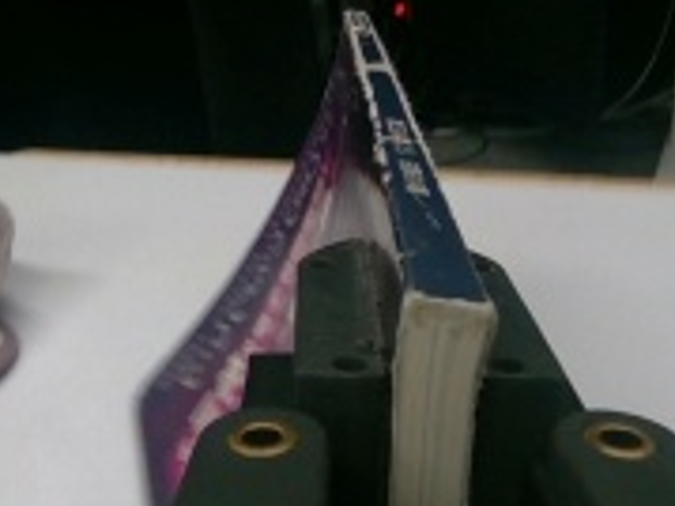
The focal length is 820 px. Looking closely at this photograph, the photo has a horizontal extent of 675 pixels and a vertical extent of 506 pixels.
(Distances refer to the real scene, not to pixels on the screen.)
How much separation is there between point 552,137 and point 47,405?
165.4 cm

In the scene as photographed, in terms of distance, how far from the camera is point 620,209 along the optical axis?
43.2 cm

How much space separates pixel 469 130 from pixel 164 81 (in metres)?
0.78

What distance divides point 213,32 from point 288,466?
146.9 centimetres

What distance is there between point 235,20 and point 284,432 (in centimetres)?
148.5

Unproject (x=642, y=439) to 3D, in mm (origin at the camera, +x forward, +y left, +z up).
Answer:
(73, -27, -17)

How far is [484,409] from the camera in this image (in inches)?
3.10

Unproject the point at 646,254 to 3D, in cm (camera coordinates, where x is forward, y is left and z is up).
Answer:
(39.3, -14.8, -0.1)

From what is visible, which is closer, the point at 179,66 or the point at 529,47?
the point at 179,66

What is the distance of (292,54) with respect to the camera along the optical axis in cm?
158.5

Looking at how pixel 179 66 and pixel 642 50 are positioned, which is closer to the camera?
pixel 179 66

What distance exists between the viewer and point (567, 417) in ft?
0.25

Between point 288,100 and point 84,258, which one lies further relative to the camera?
point 288,100

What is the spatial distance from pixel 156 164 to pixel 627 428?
20.86 inches

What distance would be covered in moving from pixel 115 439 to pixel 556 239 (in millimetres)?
234

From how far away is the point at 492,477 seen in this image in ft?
0.26

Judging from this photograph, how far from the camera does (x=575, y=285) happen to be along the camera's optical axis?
382 millimetres

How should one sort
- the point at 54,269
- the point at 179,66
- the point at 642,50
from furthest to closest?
1. the point at 642,50
2. the point at 179,66
3. the point at 54,269

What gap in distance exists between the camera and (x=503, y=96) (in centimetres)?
180.8

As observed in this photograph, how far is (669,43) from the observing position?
1722mm

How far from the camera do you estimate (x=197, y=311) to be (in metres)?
0.41

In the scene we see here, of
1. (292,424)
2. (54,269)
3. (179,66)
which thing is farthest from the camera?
(179,66)

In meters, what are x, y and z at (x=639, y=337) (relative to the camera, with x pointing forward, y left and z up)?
(0.342, -0.126, -0.036)
